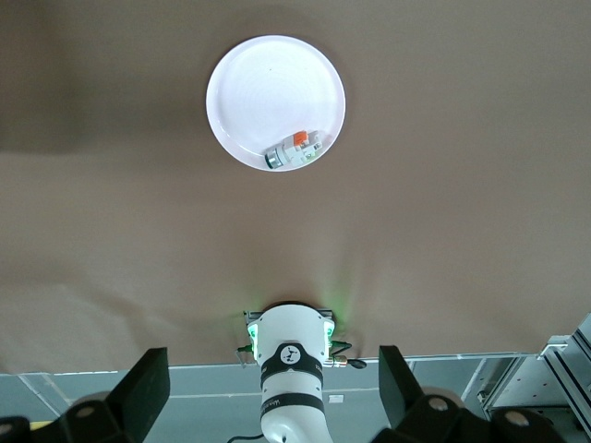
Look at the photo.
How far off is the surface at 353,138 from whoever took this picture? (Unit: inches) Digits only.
20.6
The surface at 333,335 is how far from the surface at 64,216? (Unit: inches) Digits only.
23.4
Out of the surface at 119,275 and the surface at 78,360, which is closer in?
surface at 119,275
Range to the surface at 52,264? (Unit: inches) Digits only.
26.0
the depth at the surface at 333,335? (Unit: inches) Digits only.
32.5
